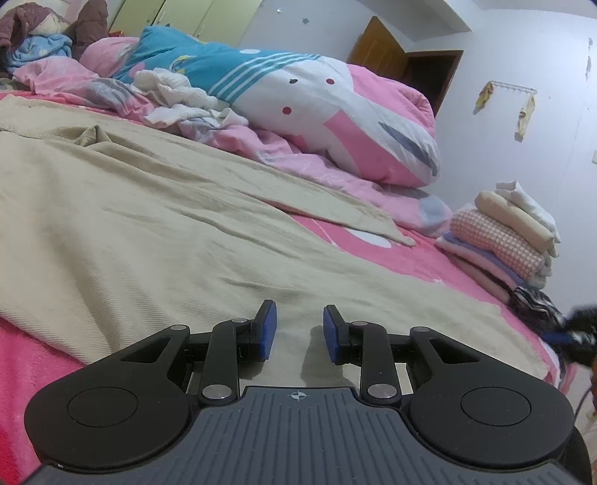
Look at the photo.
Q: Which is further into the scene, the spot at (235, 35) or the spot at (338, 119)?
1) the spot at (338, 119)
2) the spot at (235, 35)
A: 2
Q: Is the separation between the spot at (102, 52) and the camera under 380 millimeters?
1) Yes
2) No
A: 2
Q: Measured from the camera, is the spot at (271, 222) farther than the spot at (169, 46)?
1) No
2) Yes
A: 1
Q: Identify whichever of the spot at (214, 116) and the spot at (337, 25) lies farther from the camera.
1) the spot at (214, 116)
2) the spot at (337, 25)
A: 2
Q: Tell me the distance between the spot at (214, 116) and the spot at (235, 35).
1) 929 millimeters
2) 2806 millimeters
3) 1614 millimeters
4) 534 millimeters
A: 3
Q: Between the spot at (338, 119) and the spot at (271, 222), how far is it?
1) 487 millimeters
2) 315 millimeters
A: 1
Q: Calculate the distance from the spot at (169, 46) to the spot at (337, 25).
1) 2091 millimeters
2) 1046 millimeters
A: 1
